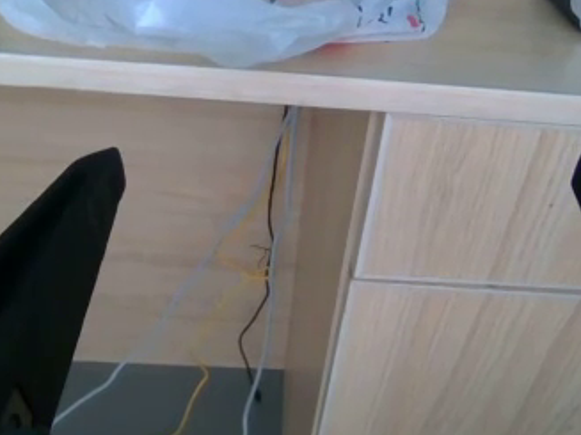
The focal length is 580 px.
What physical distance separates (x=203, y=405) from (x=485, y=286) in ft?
2.893

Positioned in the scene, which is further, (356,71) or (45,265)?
(356,71)

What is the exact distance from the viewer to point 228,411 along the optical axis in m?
1.165

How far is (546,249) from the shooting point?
383 millimetres

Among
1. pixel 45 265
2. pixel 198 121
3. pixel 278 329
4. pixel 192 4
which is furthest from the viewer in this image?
pixel 278 329

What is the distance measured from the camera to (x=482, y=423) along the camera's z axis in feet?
1.726

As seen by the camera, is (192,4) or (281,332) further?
(281,332)

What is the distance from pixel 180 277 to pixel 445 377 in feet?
2.205

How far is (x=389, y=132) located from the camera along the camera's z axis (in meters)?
0.319

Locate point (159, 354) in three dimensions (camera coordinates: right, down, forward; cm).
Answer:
(-27.3, 28.4, 122.8)

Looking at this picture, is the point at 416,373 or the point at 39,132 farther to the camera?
the point at 39,132

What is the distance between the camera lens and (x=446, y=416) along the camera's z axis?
1.693ft

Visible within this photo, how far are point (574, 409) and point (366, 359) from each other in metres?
0.209

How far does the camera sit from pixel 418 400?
0.499 m

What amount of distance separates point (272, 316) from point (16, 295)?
1.031 m

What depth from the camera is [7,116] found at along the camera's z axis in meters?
0.862

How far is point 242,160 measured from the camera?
0.886 m

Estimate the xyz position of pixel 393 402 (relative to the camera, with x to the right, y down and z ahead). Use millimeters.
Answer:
(88, 158, 500)

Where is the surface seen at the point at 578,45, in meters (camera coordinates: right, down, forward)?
(0.182, -0.109, 0.355)

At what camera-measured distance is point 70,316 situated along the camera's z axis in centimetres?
10.1

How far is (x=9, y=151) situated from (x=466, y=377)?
29.84 inches

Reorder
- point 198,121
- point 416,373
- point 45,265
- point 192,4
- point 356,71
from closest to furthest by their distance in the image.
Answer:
point 45,265 → point 192,4 → point 356,71 → point 416,373 → point 198,121

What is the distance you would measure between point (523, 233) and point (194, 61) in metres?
0.234
